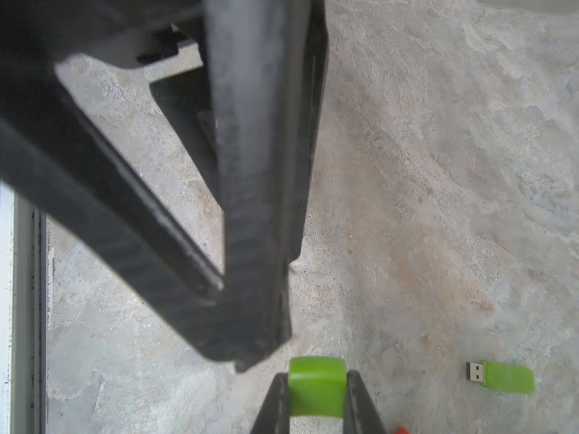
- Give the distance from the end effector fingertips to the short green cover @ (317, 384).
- 0.6 in
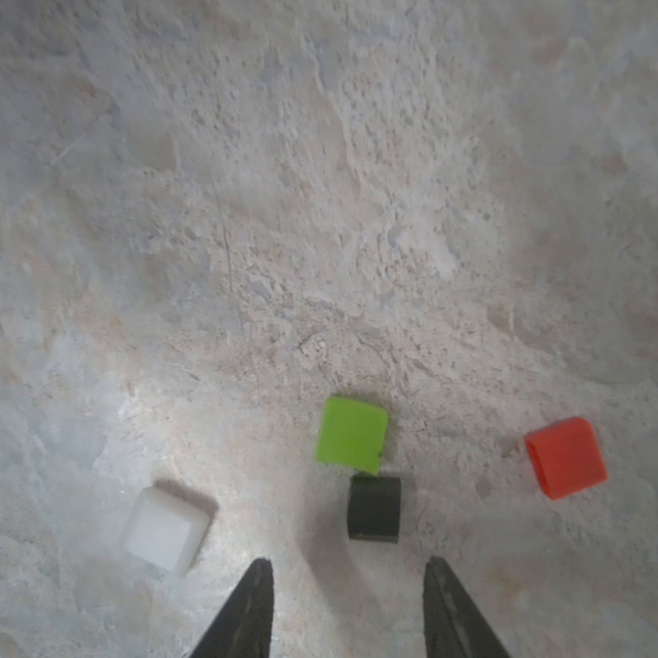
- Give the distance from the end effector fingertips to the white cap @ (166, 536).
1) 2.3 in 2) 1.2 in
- 1
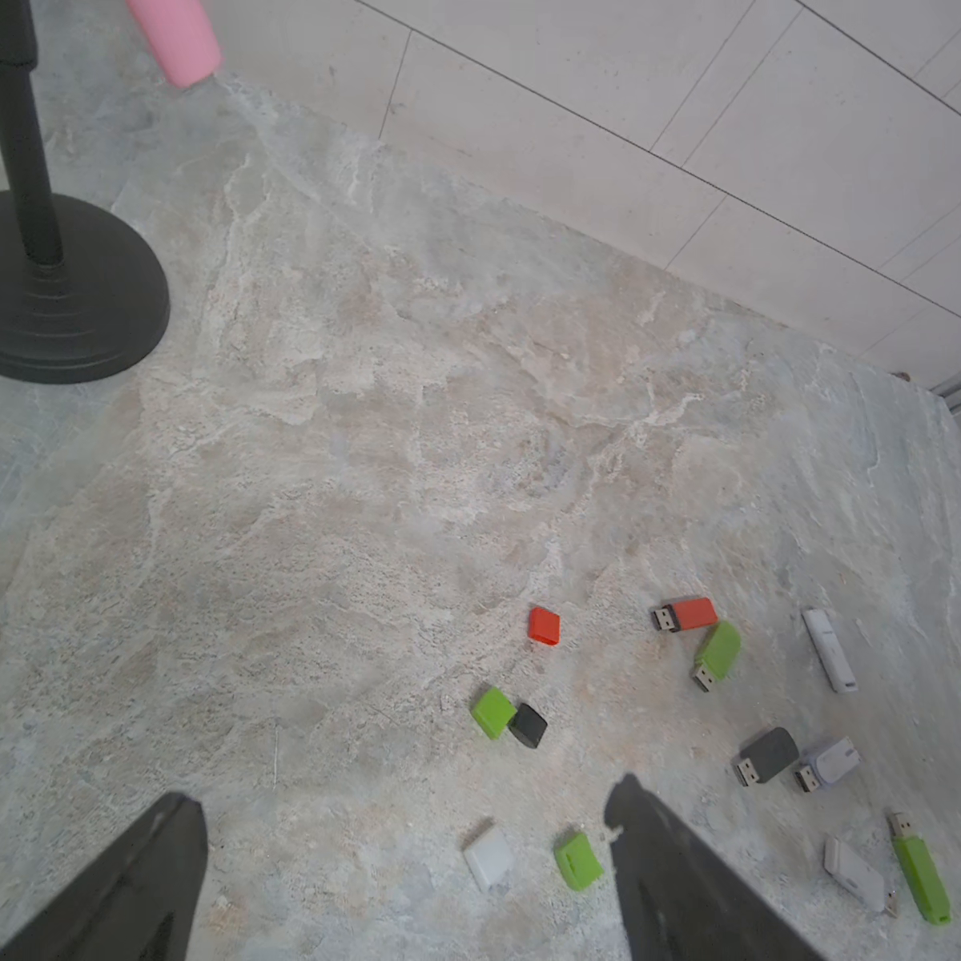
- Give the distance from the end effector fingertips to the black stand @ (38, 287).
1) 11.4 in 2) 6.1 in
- 1
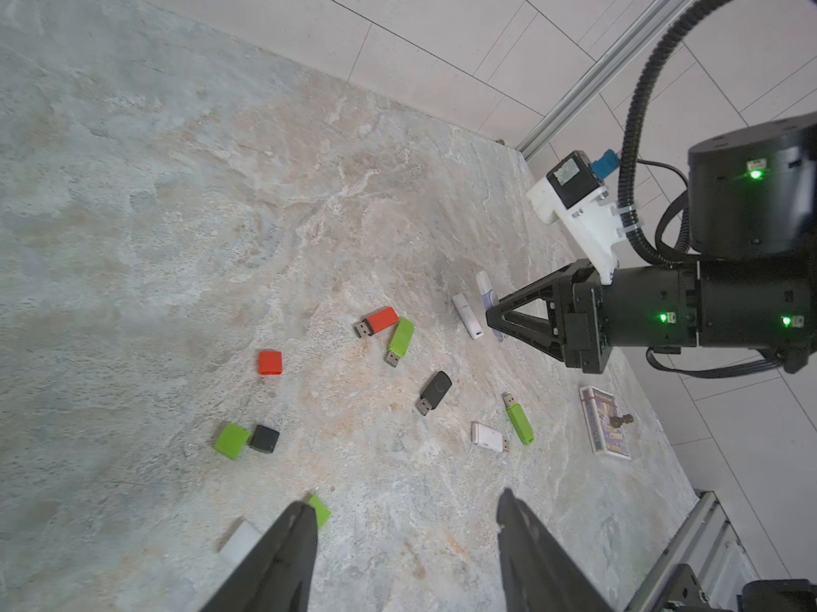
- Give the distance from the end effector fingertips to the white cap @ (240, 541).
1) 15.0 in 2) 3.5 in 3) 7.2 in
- 3
